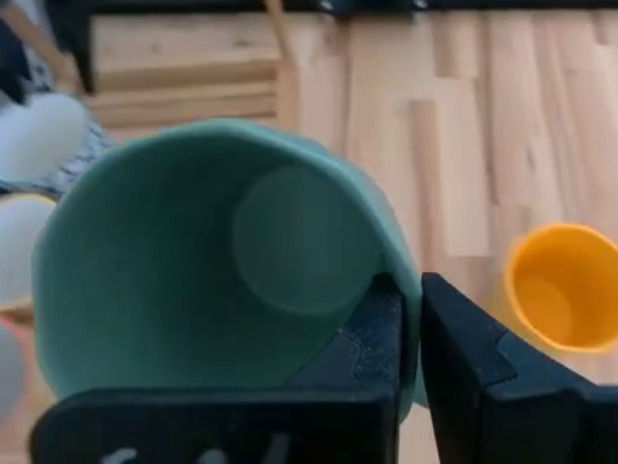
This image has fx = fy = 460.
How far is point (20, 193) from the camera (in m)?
0.34
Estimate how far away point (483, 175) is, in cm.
44.9
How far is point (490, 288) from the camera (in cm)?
40.1
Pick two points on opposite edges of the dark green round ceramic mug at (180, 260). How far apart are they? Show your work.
Actual size ≈ 8.0 cm
Endpoints: (36, 254), (415, 270)
Apparent size = sqrt((415 - 36)^2 + (270 - 254)^2) = 379 px
